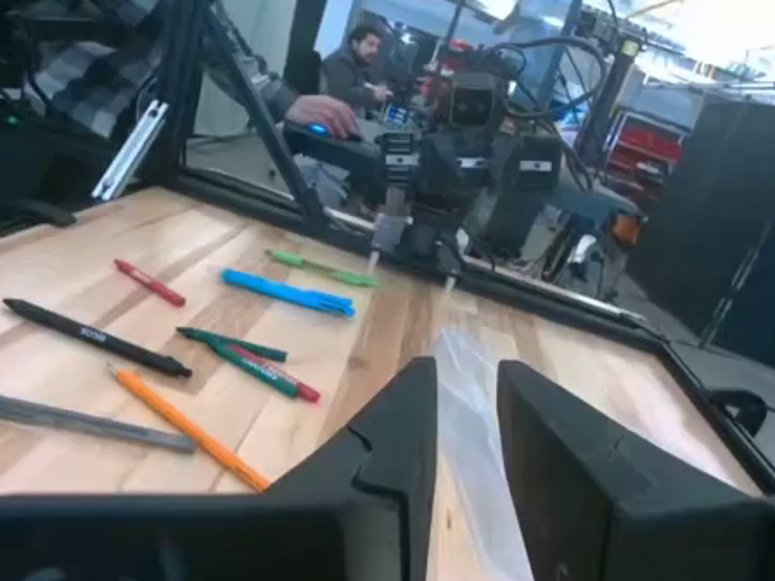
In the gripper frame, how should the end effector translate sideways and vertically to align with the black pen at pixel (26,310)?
0.286 m left and 0.101 m down
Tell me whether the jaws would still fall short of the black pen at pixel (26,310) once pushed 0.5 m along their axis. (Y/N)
N
